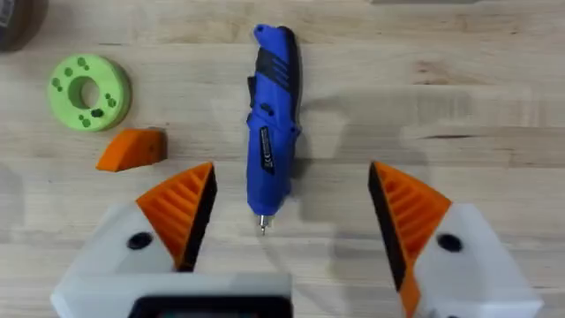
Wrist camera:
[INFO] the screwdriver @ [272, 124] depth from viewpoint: 34 centimetres.
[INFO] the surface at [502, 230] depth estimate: 37 centimetres.
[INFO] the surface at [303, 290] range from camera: 39 centimetres.
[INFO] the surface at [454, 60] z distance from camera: 36 centimetres.
